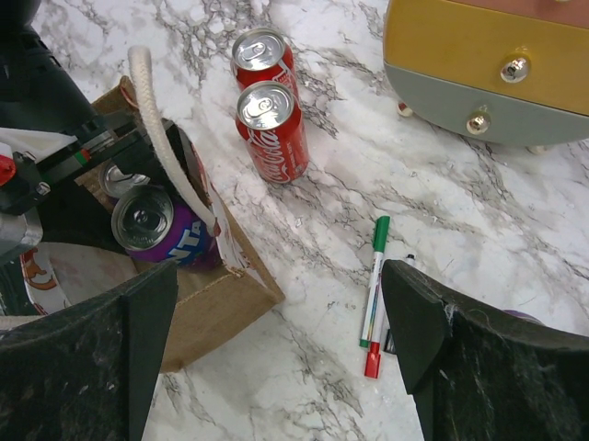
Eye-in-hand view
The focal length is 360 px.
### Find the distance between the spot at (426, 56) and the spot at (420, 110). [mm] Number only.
78

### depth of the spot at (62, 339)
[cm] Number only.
7.4

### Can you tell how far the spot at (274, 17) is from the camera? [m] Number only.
0.518

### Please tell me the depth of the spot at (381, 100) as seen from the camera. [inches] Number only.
17.9

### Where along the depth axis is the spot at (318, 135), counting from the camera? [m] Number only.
0.450

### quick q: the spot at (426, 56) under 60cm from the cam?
Yep.

